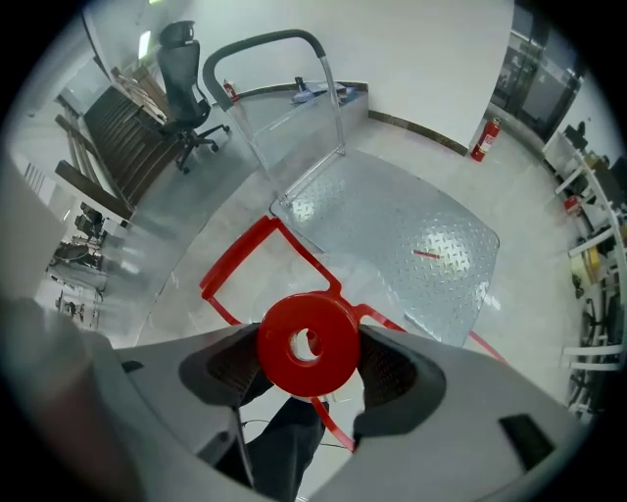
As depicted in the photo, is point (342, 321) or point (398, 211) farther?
point (398, 211)

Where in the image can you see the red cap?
(306,344)

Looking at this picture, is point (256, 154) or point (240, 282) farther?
point (240, 282)

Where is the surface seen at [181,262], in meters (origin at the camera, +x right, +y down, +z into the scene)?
(-0.725, 0.045, 0.656)

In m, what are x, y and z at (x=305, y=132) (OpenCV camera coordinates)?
(-0.040, -0.529, 0.544)

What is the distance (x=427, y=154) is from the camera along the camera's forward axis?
93.4 centimetres

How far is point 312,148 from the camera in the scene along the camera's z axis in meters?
0.910

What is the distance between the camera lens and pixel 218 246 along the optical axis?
33.58 inches

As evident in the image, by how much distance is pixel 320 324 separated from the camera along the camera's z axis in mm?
77

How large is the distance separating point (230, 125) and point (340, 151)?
1.360m

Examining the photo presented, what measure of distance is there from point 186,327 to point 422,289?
1.416 m

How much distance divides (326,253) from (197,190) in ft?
3.239

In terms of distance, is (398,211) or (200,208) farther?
(200,208)

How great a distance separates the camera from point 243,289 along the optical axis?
32.30 inches

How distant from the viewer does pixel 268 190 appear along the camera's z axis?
2.934 feet

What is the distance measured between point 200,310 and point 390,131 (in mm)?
2165

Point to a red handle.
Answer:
(309, 364)

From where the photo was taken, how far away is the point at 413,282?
49.3 centimetres

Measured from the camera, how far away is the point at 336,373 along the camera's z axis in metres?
0.070
